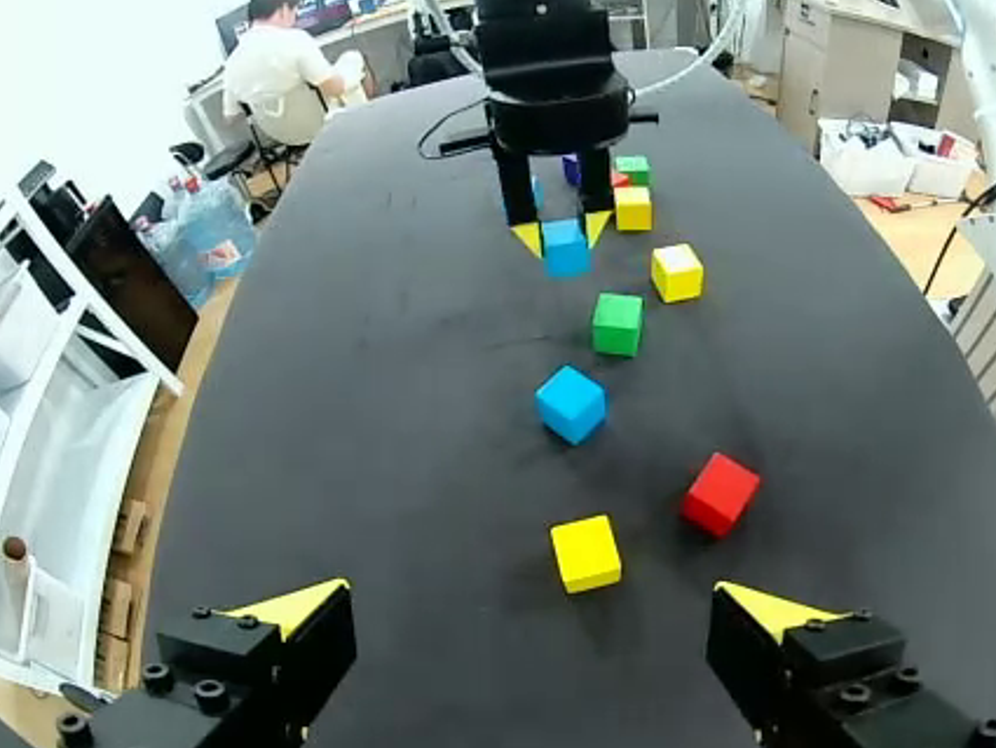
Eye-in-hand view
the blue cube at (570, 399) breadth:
4 centimetres
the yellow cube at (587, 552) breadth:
3 centimetres
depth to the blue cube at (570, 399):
29 centimetres
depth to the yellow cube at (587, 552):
24 centimetres
